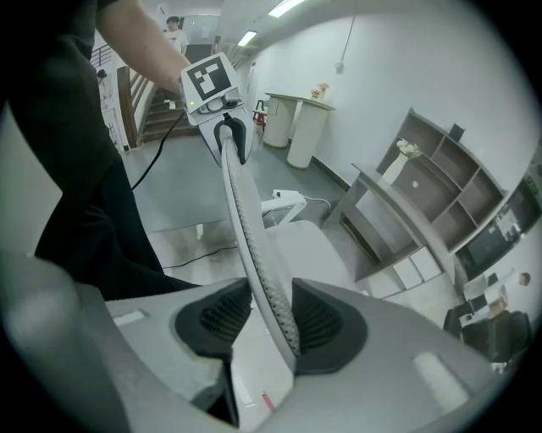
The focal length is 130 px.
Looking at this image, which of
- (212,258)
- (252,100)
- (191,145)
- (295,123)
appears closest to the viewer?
(212,258)

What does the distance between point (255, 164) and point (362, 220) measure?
1291mm

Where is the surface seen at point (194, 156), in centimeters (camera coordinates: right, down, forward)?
(-92.9, -72.0, 131.9)

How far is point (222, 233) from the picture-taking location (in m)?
0.92

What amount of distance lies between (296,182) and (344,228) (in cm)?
80.0

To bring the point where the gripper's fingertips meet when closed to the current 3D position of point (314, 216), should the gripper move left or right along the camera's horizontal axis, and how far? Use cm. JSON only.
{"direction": "right", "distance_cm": 46.2}

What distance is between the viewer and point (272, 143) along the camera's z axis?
73.44 inches

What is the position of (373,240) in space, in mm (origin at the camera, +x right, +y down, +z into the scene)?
(930, 220, 963)

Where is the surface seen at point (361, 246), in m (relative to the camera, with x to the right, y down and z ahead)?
(1.033, 0.348, 1.269)

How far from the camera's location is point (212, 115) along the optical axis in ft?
0.60

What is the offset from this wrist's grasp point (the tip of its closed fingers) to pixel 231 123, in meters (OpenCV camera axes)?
(-0.075, -0.245, 0.116)

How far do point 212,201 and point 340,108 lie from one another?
1753mm

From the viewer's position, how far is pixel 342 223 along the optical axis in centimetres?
145.4

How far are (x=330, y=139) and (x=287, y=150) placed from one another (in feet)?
2.28

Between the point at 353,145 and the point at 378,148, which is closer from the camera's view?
the point at 378,148

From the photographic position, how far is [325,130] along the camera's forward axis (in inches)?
56.46

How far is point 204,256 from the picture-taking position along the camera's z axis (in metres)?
0.93

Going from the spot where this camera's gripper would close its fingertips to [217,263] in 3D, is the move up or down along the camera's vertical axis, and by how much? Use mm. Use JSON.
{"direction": "down", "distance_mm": 316}

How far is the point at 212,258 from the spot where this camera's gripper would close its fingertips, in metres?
0.99

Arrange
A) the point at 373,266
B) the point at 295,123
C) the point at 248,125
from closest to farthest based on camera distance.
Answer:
1. the point at 248,125
2. the point at 373,266
3. the point at 295,123

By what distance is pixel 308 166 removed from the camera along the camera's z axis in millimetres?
1650

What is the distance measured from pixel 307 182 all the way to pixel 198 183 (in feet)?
3.63

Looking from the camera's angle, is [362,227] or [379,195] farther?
[362,227]

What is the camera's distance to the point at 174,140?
161.4cm

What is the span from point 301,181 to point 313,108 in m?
0.79

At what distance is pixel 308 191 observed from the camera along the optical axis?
124.0cm
